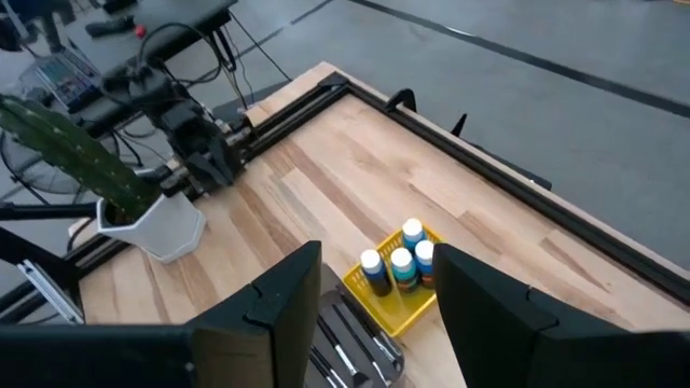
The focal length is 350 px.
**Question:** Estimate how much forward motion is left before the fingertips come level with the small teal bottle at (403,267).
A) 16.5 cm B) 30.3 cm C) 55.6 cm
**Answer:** B)

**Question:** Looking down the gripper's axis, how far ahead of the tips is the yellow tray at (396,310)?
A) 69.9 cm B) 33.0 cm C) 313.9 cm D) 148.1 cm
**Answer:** B)

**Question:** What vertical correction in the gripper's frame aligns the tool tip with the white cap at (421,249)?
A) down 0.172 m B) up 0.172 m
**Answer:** A)

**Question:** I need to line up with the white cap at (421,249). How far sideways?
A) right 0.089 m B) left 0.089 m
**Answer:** A)

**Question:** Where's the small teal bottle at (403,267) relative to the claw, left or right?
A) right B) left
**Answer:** A)

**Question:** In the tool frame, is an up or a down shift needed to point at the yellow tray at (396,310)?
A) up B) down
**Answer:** B)

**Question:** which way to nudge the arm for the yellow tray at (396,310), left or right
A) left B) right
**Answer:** B)

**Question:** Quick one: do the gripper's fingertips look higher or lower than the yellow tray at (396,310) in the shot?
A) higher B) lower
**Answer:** A)

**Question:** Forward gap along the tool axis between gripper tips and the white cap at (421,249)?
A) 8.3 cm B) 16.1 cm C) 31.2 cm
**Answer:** C)

